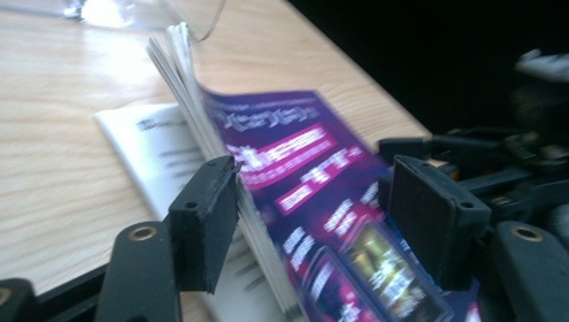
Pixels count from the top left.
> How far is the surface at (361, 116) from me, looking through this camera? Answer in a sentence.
The image puts the surface at (361, 116) at a depth of 317 mm.
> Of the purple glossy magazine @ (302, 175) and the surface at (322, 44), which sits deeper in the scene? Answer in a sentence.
For the purple glossy magazine @ (302, 175) versus the surface at (322, 44), the deeper object is the surface at (322, 44).
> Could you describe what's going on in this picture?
Black gripper fingers are on either side of a purple magazine with pink and white print, which is tilted up above a light wooden surface. White printed paper lies beneath it, and a blurry shiny object sits at the top left. The background at the top right is very dark.
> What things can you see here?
A purple magazine, white printed paper, a wooden surface, black gripper fingers, and a blurry shiny object.
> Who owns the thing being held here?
I can't tell from the photo who owns it.
